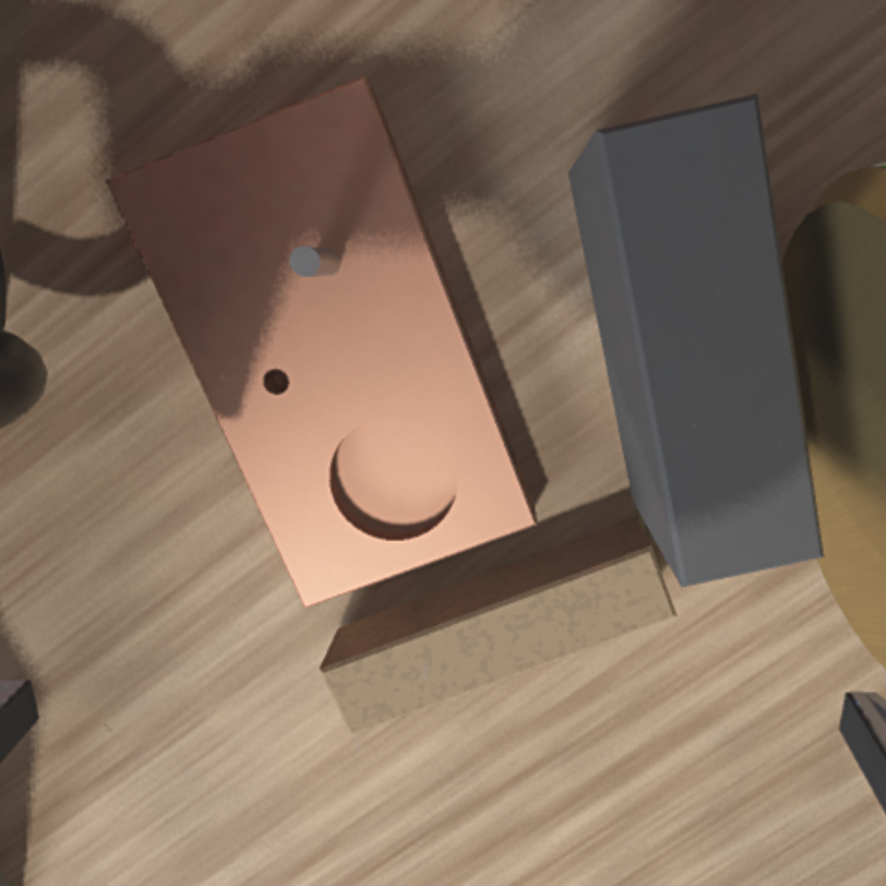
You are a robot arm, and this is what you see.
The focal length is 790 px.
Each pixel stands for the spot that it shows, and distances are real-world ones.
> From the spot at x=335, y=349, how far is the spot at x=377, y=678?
About 6.5 centimeters
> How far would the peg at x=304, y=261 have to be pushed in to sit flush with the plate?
About 1.7 centimeters
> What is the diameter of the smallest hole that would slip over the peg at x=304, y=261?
About 0.5 centimeters
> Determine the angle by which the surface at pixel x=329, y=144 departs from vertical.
About 90°
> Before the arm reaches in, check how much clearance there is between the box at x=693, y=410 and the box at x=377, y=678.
About 0.4 centimeters
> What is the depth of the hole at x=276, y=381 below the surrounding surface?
About 0.7 centimeters
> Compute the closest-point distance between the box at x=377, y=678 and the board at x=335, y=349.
About 1.0 centimeters
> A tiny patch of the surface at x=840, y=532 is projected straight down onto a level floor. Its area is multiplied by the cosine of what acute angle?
About 90°
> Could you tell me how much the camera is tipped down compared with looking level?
About 77°
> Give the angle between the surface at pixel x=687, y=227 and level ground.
About 0°
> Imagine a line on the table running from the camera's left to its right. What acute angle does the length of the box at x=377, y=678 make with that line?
About 22°
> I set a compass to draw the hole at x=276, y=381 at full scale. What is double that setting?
About 0.5 centimeters
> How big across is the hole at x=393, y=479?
About 2.6 centimeters
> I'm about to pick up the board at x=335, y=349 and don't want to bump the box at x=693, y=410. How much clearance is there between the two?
About 2.1 centimeters
